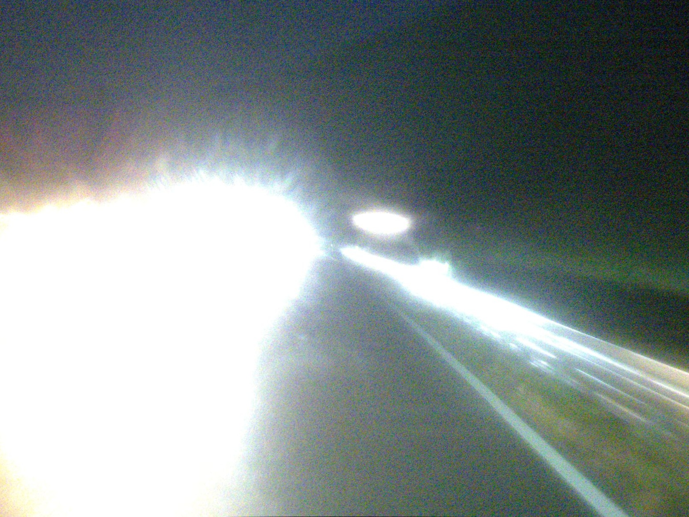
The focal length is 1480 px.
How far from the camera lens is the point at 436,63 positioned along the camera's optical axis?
3074 inches

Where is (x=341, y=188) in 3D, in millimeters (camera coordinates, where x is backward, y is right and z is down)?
(-78725, -138, -3688)

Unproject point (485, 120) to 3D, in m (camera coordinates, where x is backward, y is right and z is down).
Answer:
(-78.20, 7.50, -7.27)

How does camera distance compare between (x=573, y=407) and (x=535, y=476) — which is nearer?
(x=535, y=476)

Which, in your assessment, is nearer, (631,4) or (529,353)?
(529,353)

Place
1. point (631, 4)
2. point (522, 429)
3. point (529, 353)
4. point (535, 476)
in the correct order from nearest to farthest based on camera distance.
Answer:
point (535, 476) → point (522, 429) → point (529, 353) → point (631, 4)

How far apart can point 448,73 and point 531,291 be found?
47875 millimetres

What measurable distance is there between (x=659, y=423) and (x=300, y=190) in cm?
6922

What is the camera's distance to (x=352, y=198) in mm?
78791

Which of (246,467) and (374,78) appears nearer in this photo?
(246,467)

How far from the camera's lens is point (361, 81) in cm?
7826

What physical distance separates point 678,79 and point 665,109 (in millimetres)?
1609

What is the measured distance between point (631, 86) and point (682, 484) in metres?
28.0

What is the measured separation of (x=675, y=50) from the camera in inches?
1278

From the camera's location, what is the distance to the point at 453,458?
1044cm

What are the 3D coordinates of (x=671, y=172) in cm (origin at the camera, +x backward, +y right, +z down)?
(-2961, 656, -171)

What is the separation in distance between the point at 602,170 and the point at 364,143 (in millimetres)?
43075

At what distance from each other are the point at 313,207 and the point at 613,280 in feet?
177

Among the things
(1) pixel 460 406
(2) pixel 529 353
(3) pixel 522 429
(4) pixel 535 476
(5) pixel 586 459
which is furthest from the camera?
(2) pixel 529 353

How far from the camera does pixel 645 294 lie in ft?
64.1

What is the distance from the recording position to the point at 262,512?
8.16 meters

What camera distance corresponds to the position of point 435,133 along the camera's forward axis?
7852cm

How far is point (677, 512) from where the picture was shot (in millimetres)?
7918
